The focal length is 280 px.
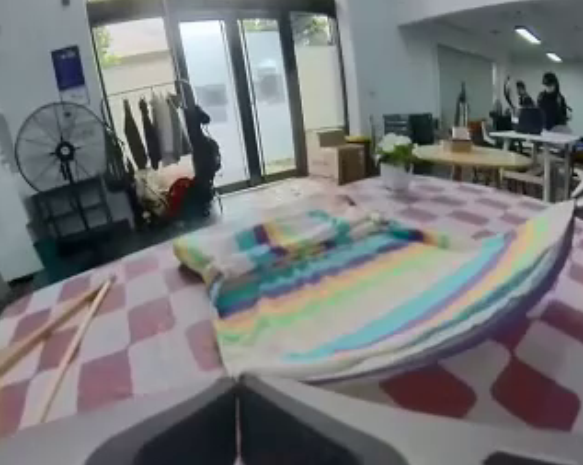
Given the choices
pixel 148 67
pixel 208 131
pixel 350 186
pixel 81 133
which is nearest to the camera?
pixel 350 186

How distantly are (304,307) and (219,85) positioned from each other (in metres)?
3.717

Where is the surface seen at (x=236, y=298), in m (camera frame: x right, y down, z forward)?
(-0.071, 0.088, 0.355)

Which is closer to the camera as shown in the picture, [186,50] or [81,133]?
[81,133]

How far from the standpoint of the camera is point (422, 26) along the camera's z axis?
179.14 inches

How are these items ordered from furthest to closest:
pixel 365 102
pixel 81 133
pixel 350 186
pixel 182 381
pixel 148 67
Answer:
pixel 365 102 → pixel 148 67 → pixel 81 133 → pixel 350 186 → pixel 182 381

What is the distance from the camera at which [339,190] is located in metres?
0.816

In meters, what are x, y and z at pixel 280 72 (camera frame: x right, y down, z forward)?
(-0.090, -2.295, 3.708)

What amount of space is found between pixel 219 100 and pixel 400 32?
350.5cm

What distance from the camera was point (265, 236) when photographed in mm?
469

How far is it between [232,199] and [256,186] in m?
0.583

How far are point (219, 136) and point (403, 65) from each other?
355.8cm

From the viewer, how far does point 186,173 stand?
3206mm

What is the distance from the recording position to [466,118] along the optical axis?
5.674 m

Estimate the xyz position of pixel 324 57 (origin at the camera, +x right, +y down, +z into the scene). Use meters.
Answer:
(0.599, -2.713, 4.011)

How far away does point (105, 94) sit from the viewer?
245.6cm

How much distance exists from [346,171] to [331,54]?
2.054 m

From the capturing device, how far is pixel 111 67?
248.8cm

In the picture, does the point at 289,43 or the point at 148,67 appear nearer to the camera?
the point at 148,67

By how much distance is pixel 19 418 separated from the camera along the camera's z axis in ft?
0.537

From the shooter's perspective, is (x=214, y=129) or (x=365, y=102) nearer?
(x=214, y=129)

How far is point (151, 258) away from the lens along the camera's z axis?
50.0 centimetres

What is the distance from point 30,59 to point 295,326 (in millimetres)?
3529
